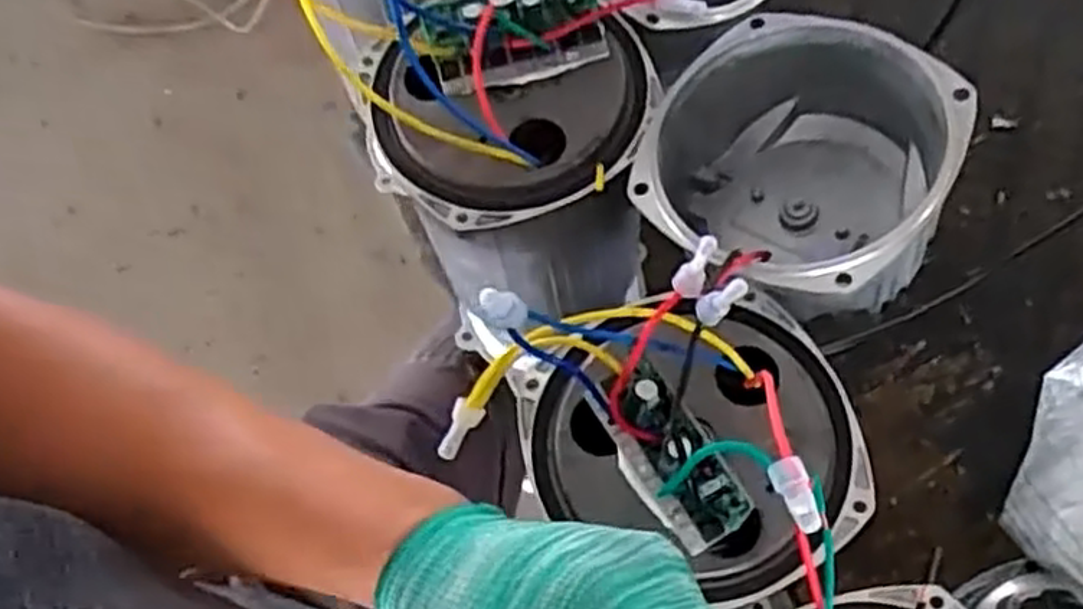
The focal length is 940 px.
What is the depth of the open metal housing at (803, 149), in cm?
44.3
